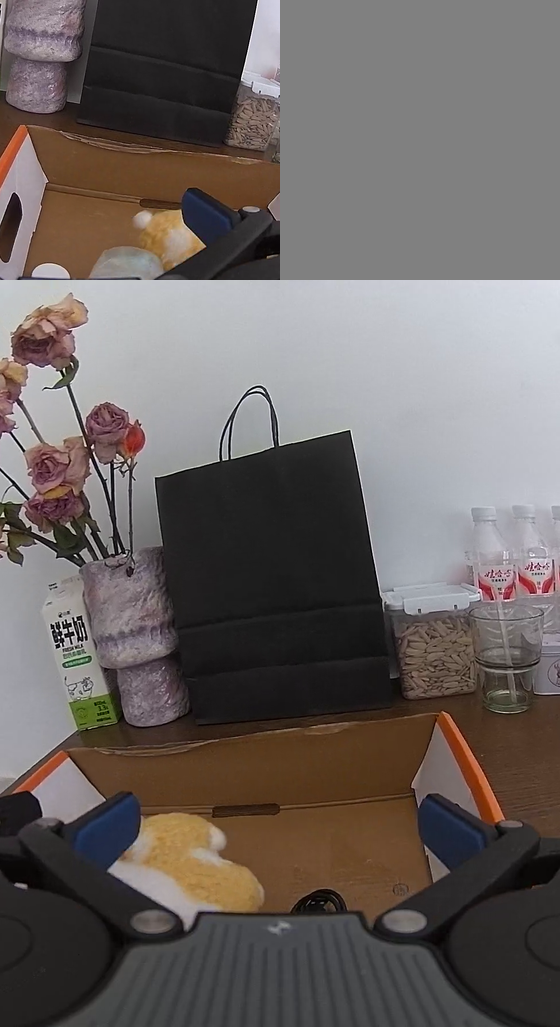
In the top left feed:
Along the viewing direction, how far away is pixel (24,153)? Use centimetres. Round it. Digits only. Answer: 28
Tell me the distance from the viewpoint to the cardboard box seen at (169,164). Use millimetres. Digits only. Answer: 339
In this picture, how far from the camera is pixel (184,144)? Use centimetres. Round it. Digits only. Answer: 55
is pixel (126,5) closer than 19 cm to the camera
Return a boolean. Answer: False
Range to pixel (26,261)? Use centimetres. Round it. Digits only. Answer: 24
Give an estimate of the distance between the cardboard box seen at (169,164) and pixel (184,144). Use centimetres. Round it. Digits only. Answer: 21
